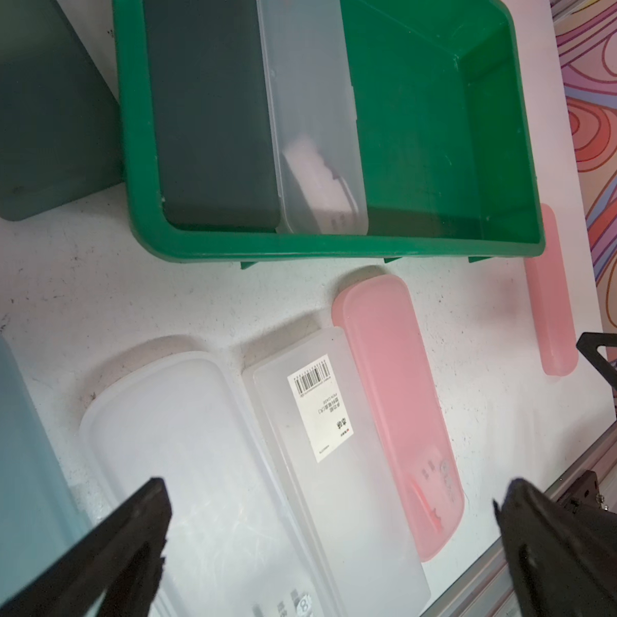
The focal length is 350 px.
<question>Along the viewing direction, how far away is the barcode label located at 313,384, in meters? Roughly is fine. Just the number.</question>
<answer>0.22</answer>
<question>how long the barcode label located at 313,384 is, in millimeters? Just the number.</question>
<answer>55</answer>
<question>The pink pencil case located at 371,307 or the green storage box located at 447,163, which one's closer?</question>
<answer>pink pencil case</answer>
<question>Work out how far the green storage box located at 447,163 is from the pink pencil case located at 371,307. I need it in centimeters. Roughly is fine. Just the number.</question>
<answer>20</answer>
